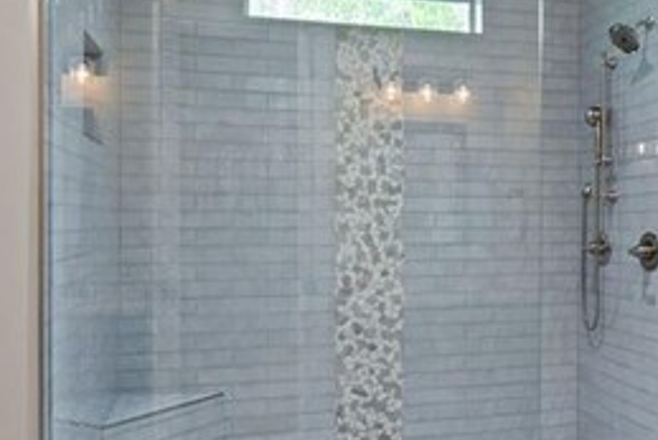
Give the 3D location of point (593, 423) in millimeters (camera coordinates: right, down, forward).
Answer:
(1135, 870, 3184)

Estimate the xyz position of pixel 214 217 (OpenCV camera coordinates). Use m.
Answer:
(-0.37, -0.01, 2.62)

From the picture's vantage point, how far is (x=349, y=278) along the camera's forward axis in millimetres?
2630

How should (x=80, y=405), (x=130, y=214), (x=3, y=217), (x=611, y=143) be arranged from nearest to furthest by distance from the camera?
(x=3, y=217) < (x=80, y=405) < (x=130, y=214) < (x=611, y=143)

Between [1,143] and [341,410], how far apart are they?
4.75 ft

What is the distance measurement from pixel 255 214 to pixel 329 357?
55 centimetres

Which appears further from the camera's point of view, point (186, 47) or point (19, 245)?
point (186, 47)

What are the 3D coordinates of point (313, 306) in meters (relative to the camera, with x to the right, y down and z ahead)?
(-0.04, 0.29, 2.66)

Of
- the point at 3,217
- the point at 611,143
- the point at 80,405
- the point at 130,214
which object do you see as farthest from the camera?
the point at 611,143

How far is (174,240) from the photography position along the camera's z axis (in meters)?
2.65

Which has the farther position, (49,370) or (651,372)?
(651,372)

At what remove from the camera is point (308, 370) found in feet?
8.81

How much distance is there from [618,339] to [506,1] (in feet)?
4.72

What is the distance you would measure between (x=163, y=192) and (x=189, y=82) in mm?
369

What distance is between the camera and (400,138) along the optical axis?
103 inches

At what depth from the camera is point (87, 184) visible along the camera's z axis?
7.52ft

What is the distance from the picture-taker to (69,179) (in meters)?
2.12

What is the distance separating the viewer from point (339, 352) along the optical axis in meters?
2.68

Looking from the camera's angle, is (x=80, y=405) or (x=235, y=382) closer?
(x=80, y=405)

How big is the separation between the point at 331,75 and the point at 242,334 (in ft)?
3.03

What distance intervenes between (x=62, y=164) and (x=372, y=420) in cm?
136

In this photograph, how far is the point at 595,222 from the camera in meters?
3.19

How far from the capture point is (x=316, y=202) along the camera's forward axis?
2618 mm
